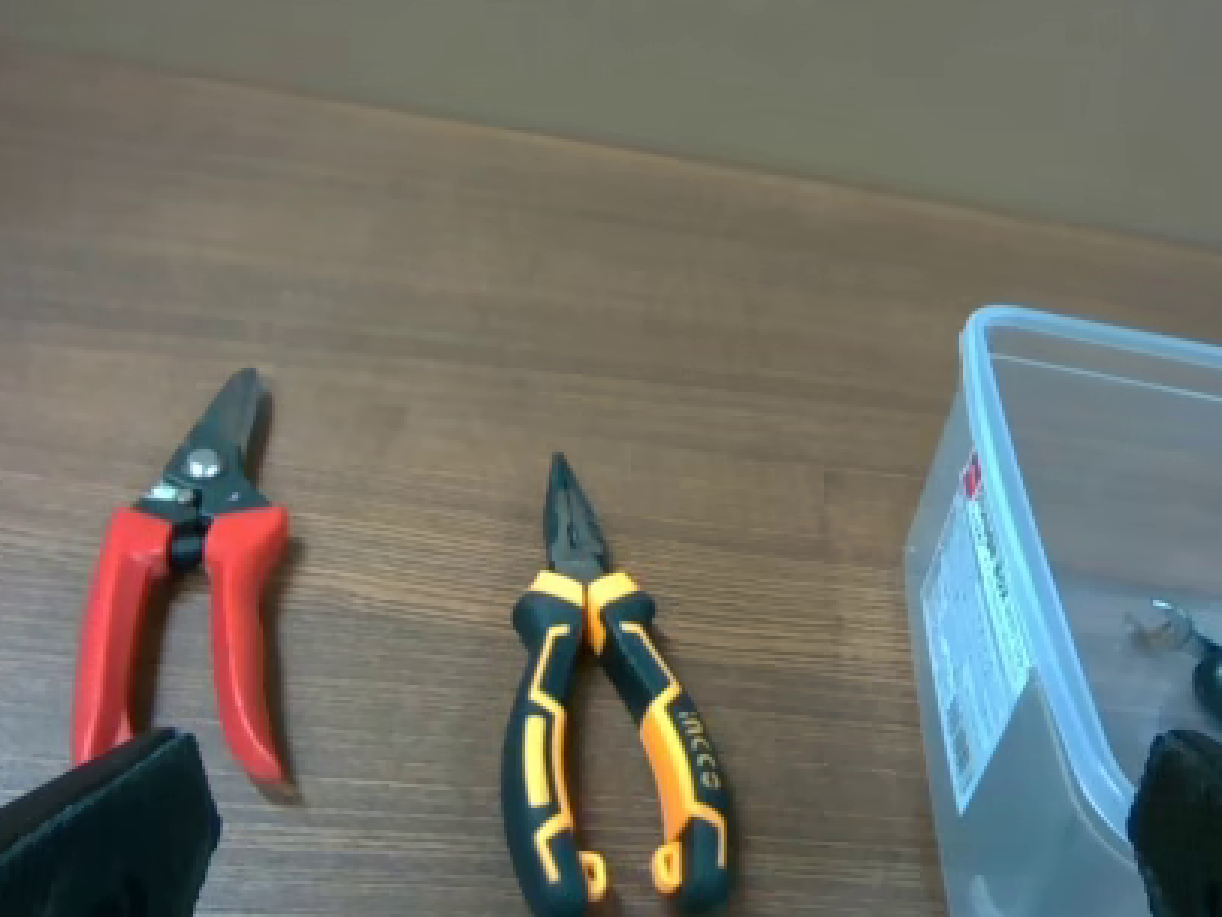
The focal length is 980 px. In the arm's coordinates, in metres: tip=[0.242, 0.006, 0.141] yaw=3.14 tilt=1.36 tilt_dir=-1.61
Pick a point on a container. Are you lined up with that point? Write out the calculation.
Container: pixel (1178, 472)
Where the gripper would land, going straight down: below the image
Gap right in the image ≈ 0.188 m
Gap up in the image ≈ 0.196 m
Image right, in the arm's axes = (cos(yaw), sin(yaw)) = (cos(3.14), sin(3.14)) = (-1.000, 0.002)
Image up, in the arm's axes = (-sin(yaw), cos(yaw)) = (-0.002, -1.000)
Move = gap right × image right + gap up × image up = 0.188 × (-1.000, 0.002) + 0.196 × (-0.002, -1.000) = (-0.188, -0.196) m
New position = tip + move = (0.242, 0.006) + (-0.188, -0.196) = (0.054, -0.190) m
Length of the move = √((-0.188)² + (-0.196)²) = 0.272 m
Lined up (within 0.02 m)? 0.272 ≥ 0.02, so no
